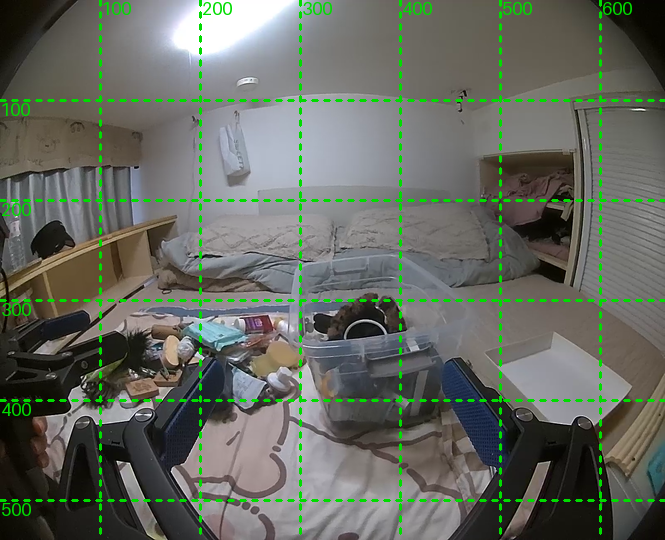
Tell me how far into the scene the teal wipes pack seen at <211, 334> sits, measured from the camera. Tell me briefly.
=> It's about 53.8cm away.
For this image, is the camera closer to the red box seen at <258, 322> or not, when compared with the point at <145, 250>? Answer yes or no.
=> Yes.
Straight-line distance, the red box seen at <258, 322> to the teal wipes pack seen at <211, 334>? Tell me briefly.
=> Looks like 16.4cm.
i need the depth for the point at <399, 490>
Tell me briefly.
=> Somewhere near 25.0cm.
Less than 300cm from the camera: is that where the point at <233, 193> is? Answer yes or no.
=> Yes.
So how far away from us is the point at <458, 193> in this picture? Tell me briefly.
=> Roughly 142.0cm.
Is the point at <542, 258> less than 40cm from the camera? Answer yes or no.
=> No.
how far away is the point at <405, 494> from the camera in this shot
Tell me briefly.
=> The depth is 24.2cm.
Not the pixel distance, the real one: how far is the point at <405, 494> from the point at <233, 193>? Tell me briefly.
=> Roughly 152.8cm in a straight line.
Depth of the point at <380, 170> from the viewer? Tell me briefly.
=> It's roughly 135.9cm from the lens.
